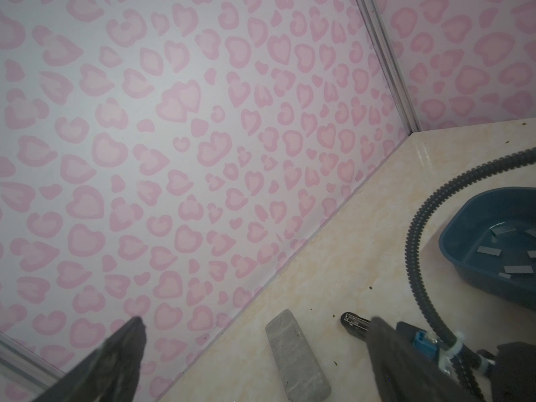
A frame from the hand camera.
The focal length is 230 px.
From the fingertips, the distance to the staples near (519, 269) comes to 0.447 m.
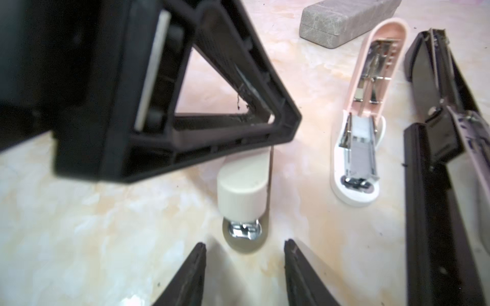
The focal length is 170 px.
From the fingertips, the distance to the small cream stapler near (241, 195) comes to 0.034 m.
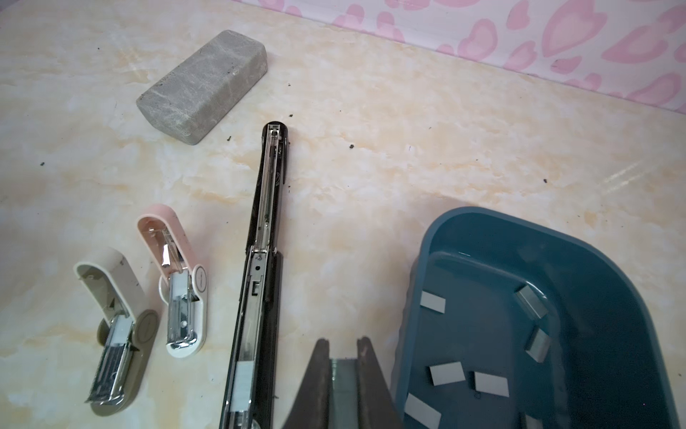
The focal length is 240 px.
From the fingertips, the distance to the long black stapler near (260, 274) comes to 0.121 m.
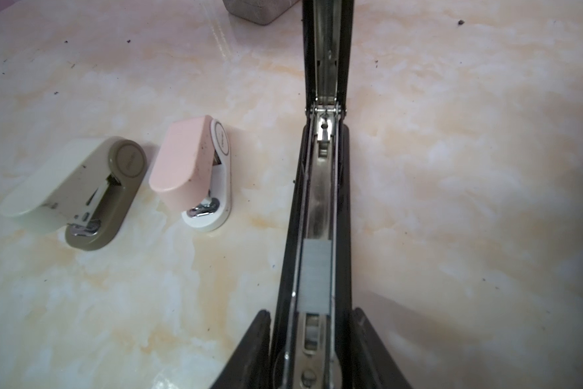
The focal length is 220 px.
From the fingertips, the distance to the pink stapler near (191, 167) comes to 0.085 m.
